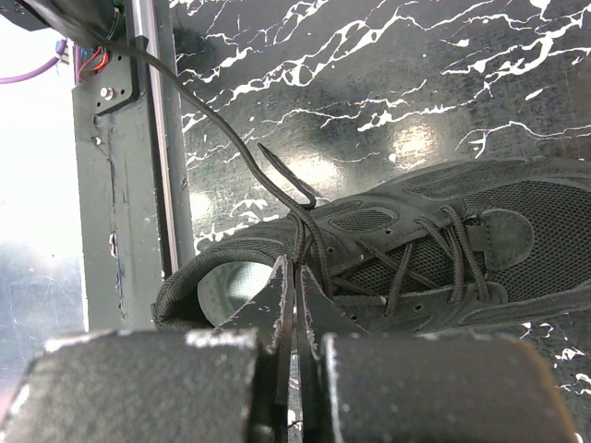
In the real scene, pixel (238, 172) and pixel (237, 223) are separated by 4.7 cm, point to point.
In the real scene, pixel (43, 275) and pixel (554, 155) are separated by 54.0 cm, point to point.
In the real scene, pixel (533, 229) and pixel (416, 297) are separated by 6.3 cm, point to point.
The range from the camera to pixel (416, 297) is 16.5 cm.
